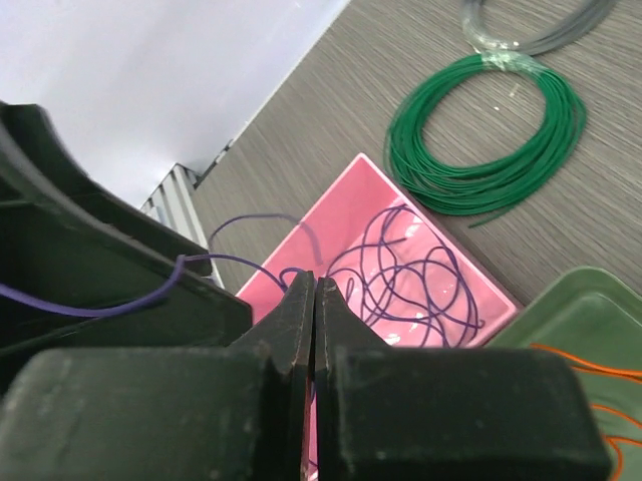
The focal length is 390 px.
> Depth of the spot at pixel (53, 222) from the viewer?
Approximately 11.1 centimeters.
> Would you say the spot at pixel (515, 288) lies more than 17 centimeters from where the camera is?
Yes.
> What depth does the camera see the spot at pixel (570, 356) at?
Approximately 23.3 centimeters.
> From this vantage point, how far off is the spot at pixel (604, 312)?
Approximately 23.0 centimeters.
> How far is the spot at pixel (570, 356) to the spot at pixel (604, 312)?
Approximately 3.3 centimeters.
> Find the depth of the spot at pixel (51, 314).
Approximately 11.8 centimeters.
